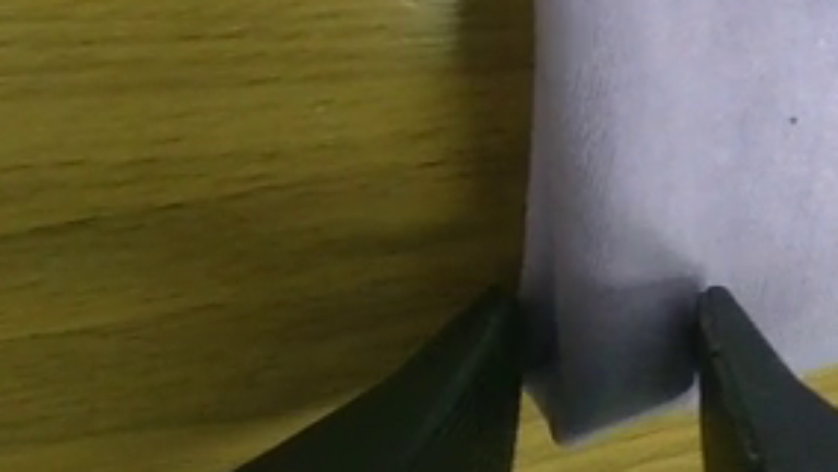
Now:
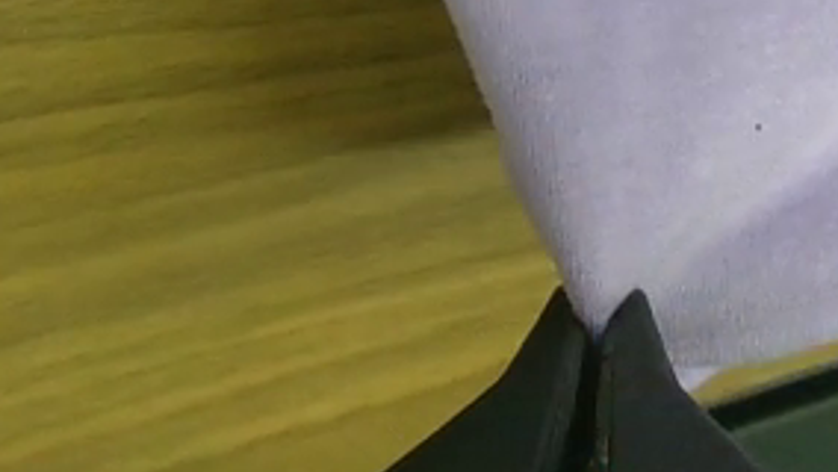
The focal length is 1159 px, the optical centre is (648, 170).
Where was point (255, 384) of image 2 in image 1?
out of view
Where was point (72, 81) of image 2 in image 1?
out of view
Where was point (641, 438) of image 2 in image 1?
on the gripper
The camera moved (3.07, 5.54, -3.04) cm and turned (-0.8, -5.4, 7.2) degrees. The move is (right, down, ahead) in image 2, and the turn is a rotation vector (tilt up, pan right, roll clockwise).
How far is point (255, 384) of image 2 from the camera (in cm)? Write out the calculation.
Same point in image 1: out of view, so can't triangulate
Depth ≈ 20.2 cm
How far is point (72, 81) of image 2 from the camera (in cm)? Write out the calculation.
Same point in image 1: out of view, so can't triangulate
Depth ≈ 16.7 cm
